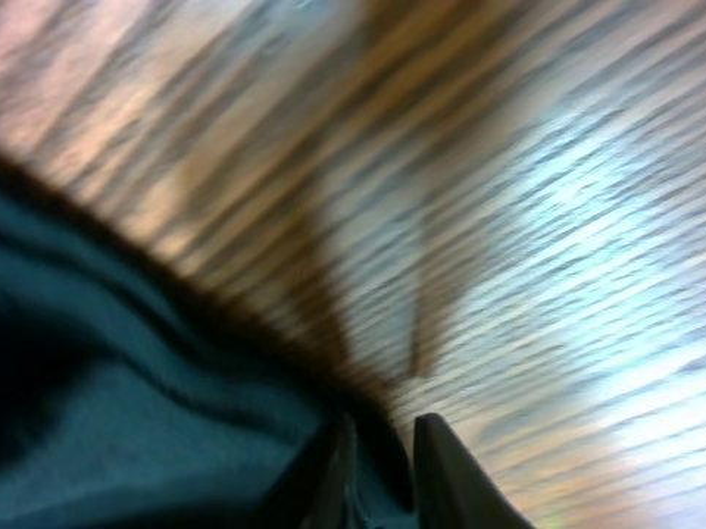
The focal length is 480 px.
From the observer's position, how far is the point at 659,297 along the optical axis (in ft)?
0.27

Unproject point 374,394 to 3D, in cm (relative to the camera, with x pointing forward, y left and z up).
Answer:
(10.7, -0.5, -2.9)

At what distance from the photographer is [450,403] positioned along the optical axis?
107 millimetres

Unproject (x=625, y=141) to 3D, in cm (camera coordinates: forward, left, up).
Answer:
(6.5, -3.9, 1.7)

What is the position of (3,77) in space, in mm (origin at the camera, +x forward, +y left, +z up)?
(67, 47, 26)

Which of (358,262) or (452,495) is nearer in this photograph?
(452,495)

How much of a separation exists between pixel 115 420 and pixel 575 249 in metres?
0.10

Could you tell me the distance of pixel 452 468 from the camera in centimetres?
6.7

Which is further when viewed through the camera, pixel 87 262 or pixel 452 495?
pixel 87 262

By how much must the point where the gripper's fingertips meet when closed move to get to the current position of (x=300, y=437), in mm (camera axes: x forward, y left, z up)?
(12, 17, -4)

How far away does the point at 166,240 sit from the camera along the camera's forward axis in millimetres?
83

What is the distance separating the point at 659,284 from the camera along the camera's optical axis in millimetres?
80

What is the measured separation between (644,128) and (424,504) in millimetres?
70

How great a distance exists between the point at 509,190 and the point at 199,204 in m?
0.05

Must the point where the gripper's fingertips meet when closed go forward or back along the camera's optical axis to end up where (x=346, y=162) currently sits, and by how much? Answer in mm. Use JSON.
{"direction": "back", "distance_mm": 24}

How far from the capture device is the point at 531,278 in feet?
0.27

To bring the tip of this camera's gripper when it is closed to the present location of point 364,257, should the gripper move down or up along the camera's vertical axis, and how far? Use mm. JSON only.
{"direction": "up", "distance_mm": 36}

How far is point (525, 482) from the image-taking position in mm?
128

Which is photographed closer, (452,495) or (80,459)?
(452,495)

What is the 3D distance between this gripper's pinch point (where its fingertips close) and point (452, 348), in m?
0.02

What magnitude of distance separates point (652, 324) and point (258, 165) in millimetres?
77

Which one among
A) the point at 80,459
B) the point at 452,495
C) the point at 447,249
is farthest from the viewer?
the point at 80,459

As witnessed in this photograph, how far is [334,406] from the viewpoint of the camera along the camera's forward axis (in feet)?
0.35

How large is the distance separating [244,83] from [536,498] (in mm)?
134

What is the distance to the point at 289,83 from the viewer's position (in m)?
0.06

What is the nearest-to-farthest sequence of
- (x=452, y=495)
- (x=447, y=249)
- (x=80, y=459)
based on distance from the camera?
(x=452, y=495) < (x=447, y=249) < (x=80, y=459)
